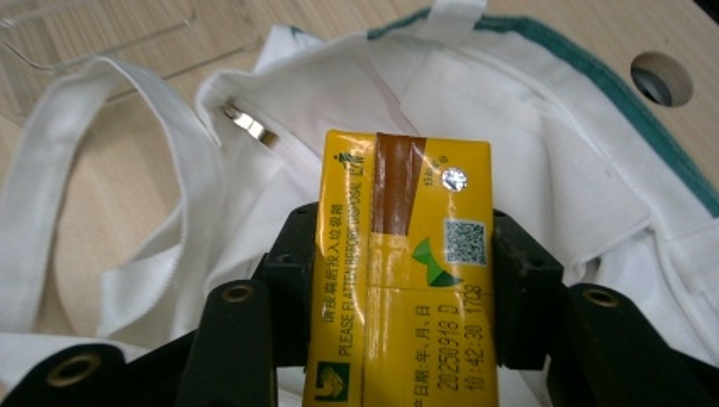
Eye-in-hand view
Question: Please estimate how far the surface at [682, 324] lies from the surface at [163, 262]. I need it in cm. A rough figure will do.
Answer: 22

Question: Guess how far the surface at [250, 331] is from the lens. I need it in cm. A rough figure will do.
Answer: 5

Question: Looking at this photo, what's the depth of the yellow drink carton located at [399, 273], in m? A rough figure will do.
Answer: 0.07

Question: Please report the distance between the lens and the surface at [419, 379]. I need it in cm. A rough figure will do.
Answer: 6

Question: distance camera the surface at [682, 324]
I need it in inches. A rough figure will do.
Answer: 6

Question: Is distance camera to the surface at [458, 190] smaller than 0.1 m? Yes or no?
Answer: Yes

